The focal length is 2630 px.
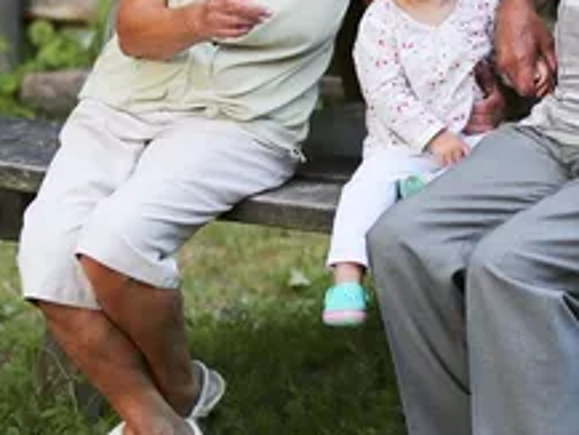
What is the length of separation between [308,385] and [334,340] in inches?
13.7

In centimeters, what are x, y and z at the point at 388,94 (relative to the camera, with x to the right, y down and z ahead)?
(18, -22, 476)

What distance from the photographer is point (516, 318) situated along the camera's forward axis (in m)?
4.29

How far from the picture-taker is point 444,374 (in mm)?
4471

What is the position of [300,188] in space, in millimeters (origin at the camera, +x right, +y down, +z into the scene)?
(20, -54, 4877)

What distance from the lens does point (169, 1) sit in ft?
16.1

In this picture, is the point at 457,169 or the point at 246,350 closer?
the point at 457,169

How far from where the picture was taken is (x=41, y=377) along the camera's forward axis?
552 centimetres

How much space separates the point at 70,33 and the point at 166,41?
4158 mm

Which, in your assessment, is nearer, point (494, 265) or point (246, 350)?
point (494, 265)

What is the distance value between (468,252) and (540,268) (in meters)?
0.16

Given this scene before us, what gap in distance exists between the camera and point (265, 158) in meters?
4.88

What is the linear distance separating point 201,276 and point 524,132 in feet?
7.29

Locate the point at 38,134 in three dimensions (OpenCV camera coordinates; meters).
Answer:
(-0.51, -0.17, 5.35)

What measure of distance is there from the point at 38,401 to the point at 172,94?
34.2 inches

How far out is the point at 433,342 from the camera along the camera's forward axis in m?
4.45

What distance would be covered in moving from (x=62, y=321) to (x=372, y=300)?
1770 millimetres

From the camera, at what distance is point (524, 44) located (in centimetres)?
477

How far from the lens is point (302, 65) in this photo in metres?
4.95

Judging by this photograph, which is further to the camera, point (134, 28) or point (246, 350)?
point (246, 350)

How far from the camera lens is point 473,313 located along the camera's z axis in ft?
14.2
